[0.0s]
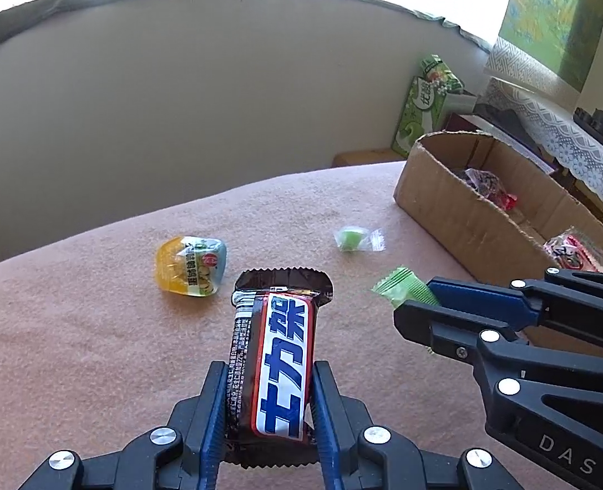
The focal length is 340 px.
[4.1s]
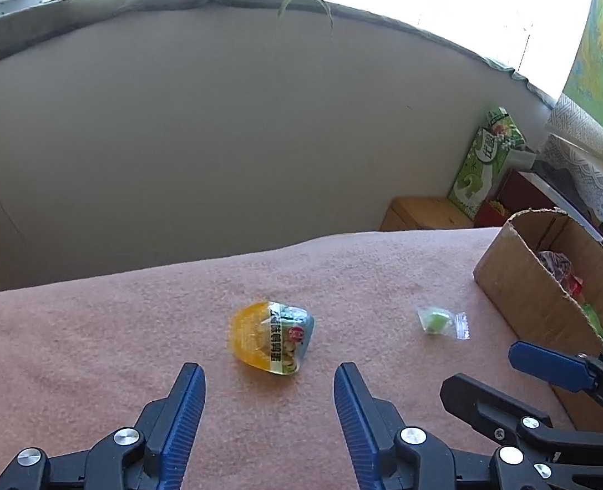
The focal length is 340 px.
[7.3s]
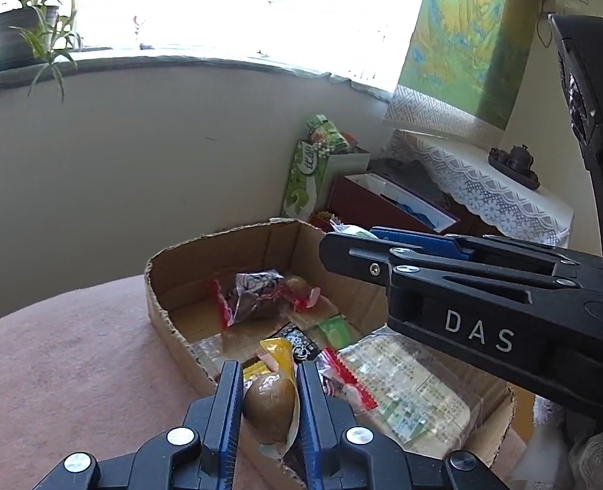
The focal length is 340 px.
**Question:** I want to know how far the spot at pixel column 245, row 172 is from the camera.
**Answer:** In this image, the depth of the spot at pixel column 245, row 172 is roughly 84.1 cm.

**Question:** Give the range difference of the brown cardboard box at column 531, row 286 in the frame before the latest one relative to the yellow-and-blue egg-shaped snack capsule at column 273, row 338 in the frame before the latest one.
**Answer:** With the yellow-and-blue egg-shaped snack capsule at column 273, row 338 in the frame before the latest one set to zero depth, the brown cardboard box at column 531, row 286 in the frame before the latest one sits at 3.4 cm.

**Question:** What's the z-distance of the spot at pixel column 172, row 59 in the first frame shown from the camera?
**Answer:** From where the picture was taken, the spot at pixel column 172, row 59 in the first frame shown is about 50.0 cm away.

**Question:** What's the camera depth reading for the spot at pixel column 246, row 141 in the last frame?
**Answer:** The distance between the lens and the spot at pixel column 246, row 141 in the last frame is 79.3 cm.

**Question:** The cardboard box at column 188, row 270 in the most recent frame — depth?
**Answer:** Measured from the camera, the cardboard box at column 188, row 270 in the most recent frame is 26.9 cm away.

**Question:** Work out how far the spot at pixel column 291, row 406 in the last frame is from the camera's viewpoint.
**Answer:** From the look of it, the spot at pixel column 291, row 406 in the last frame is 10.1 cm from the camera.

